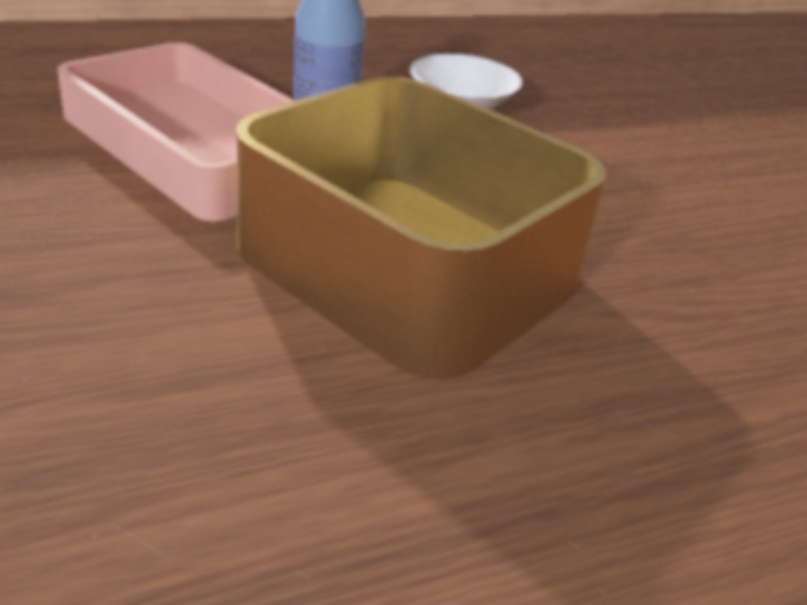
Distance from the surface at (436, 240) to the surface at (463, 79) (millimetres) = 352
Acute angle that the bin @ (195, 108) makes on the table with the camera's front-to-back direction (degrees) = 49
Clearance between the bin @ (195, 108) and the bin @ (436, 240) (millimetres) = 15
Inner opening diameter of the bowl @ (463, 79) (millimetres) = 83
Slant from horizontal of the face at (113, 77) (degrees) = 90
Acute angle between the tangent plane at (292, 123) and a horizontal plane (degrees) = 90
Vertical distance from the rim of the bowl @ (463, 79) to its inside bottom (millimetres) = 32
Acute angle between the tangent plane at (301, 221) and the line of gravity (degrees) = 0
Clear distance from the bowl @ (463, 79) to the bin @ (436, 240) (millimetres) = 91
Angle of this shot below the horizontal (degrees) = 37
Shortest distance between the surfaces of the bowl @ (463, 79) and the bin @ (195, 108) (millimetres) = 108
